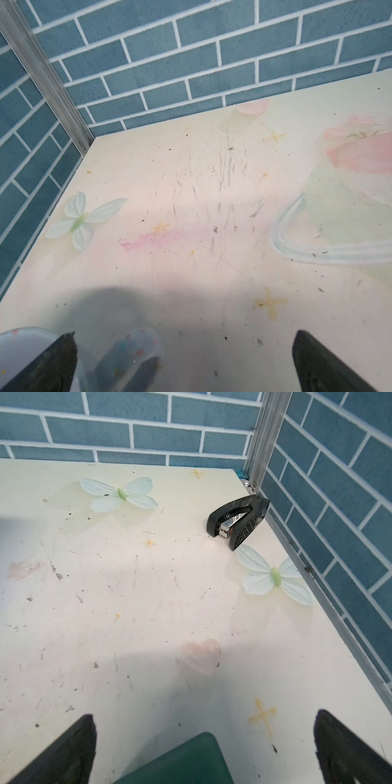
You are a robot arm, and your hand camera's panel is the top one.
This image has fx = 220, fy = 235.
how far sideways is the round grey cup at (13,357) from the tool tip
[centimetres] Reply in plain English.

The lateral move that lines the hand up with the round grey cup at (13,357) is 10.3 centimetres left.

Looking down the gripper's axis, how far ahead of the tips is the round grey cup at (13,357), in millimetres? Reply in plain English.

The approach-axis offset between the TCP and the round grey cup at (13,357) is 21 millimetres.

